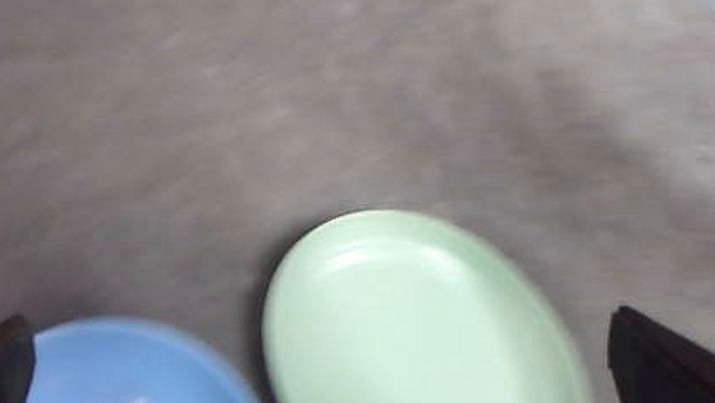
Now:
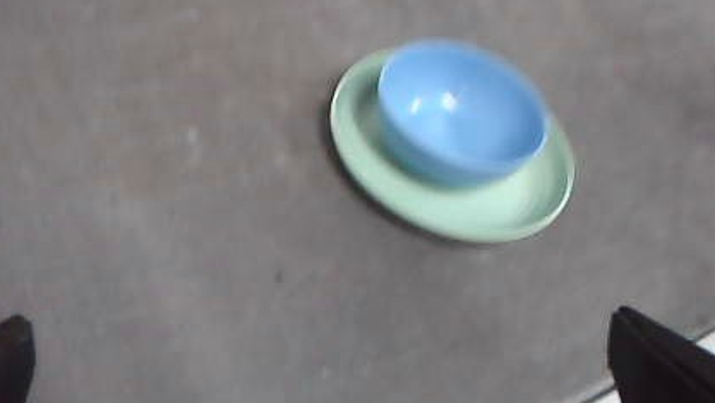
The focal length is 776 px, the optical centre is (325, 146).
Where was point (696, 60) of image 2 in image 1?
[674, 180]
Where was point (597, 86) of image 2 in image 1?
[576, 227]
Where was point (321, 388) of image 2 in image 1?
out of view
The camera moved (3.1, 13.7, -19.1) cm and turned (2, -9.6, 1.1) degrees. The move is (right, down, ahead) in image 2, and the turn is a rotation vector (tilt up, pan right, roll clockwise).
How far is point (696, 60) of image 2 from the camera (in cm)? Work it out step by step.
In image 1: (674, 180)
Lens distortion: small
Without the rotation = (674, 180) rotated by (-2, 9.6, -1.1) degrees = (847, 203)
Disparity in x = 847 - 696 = 151 px
Pixels from centre = 847 - 325 = 522 px
Depth = (focal length * move right - pixels from centre * move ahead) / disparity = (776 * 3.1 - 522 * (-19.1)) / 151 = (2405.6 - (-9970.2)) / 151 = 12375.8 / 151 = 82.0 cm
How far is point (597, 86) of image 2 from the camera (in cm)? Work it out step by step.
In image 1: (576, 227)
Lens distortion: small
Without the rotation = (576, 227) rotated by (-2, 9.6, -1.1) degrees = (733, 255)
Disparity in y = 255 - 86 = 169 px
Pixels from centre = 255 - 146 = 109 px
Depth = (focal length * move down - pixels from centre * move ahead) / disparity = (776 * 13.7 - 109 * (-19.1)) / 169 = (10631.2 - (-2081.9)) / 169 = 12713.1 / 169 = 75.2 cm
